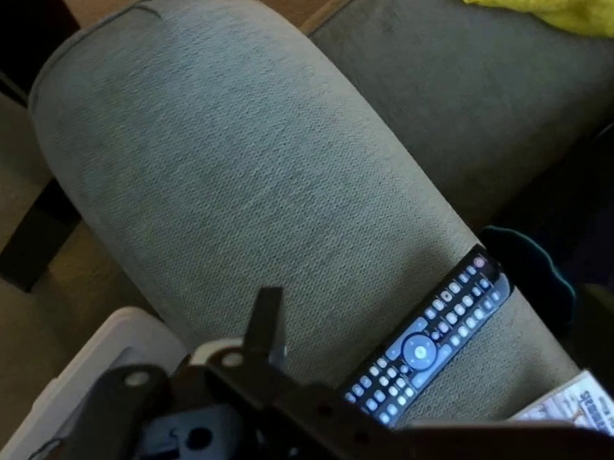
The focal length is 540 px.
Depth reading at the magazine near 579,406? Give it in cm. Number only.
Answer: 41.4
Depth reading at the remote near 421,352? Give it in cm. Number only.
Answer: 39.5
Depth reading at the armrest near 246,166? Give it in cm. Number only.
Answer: 43.0
